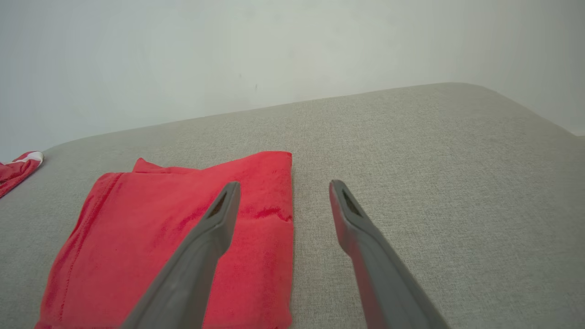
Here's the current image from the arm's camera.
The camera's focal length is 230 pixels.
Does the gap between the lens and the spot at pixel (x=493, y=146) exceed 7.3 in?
Yes

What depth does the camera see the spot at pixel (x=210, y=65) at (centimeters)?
56.4 cm

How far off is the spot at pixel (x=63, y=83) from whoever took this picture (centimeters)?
60.6 cm

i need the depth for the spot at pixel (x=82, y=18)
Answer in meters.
0.506 m

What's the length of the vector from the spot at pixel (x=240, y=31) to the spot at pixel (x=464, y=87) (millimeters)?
487 mm

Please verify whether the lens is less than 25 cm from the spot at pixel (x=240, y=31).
No

